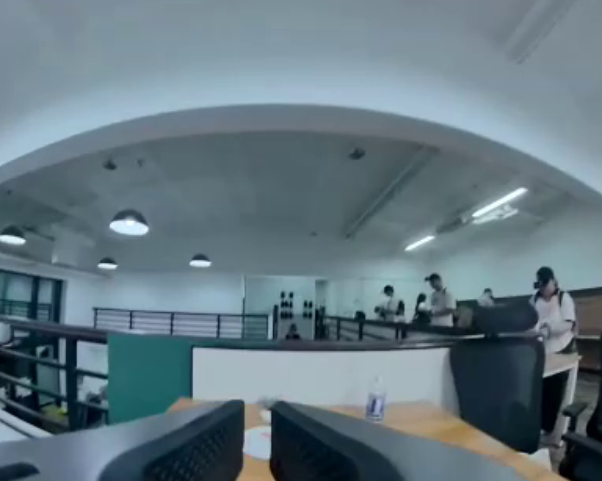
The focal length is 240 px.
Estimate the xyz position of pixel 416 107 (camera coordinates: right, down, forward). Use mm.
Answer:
(697, -808, 1334)

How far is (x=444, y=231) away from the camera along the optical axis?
4.898 m

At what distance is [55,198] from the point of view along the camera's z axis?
3274mm

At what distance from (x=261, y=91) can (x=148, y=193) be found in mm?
3607

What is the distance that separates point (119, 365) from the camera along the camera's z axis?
2.411ft

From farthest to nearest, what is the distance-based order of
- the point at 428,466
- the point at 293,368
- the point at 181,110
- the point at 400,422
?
the point at 181,110 → the point at 293,368 → the point at 400,422 → the point at 428,466

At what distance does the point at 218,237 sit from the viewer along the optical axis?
5.109 meters

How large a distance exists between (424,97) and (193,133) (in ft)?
4.677

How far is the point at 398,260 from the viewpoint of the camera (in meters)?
5.286

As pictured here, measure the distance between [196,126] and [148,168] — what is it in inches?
105.74

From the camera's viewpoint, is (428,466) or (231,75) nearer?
(428,466)

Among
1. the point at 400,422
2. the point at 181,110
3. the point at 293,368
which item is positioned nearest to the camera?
the point at 400,422

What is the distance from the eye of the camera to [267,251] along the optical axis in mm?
5247

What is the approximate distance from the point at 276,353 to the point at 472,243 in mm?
6032

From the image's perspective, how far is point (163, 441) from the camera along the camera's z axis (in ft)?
0.154

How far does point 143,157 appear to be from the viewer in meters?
3.017

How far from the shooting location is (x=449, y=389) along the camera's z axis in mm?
824

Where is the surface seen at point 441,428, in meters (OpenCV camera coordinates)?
(0.468, 0.554, 0.554)

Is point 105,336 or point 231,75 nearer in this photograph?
point 105,336

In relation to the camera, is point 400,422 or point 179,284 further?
point 179,284

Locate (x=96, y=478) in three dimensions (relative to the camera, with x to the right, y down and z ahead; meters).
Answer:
(-0.044, 0.051, 0.023)

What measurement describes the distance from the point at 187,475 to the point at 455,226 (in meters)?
5.661

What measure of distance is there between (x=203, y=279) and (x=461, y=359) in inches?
207.95
